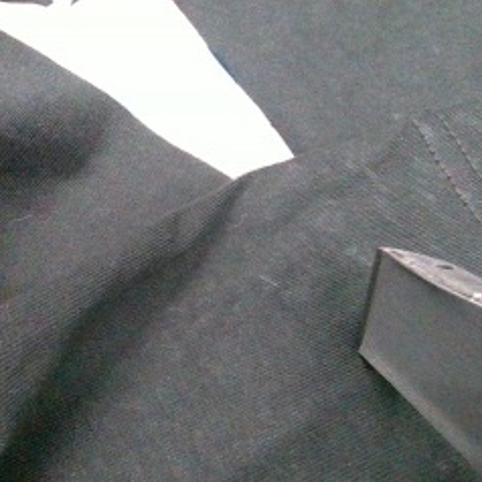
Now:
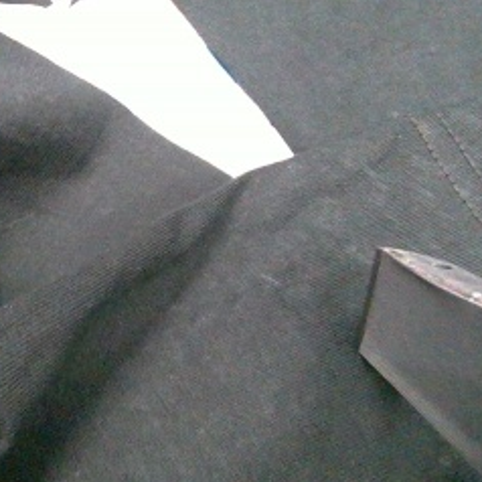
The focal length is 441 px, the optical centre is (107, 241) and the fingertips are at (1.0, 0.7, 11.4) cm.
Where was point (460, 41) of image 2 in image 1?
[464, 43]
